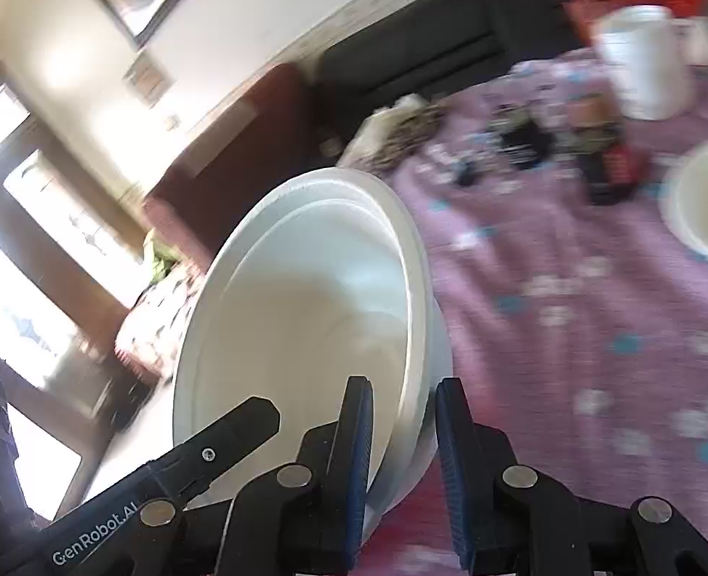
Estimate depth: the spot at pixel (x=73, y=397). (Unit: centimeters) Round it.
263
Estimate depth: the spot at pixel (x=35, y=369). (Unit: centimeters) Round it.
245
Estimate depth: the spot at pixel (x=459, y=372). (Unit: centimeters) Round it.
33
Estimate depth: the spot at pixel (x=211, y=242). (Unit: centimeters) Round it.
147
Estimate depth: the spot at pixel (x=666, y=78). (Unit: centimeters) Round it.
32
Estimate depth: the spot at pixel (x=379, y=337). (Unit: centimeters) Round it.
18
